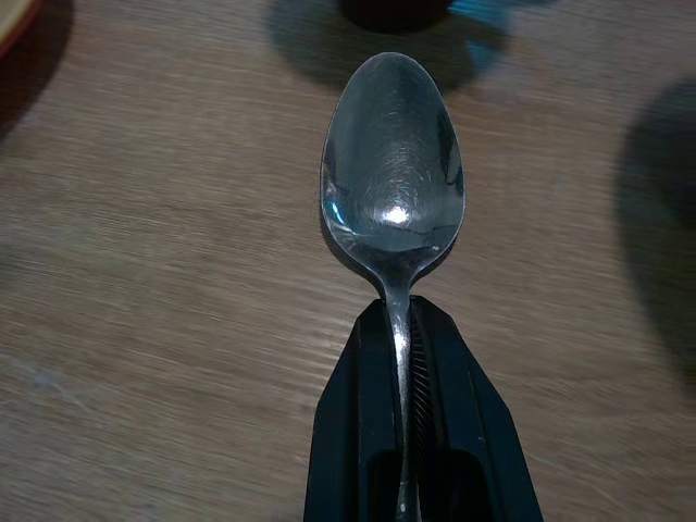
**How much distance separates the camera from the spoon?**
11.7 cm

**How far apart are point (x=193, y=212) and point (x=220, y=17) in real space, point to point?**
9.2 cm

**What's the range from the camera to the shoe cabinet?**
Not in view

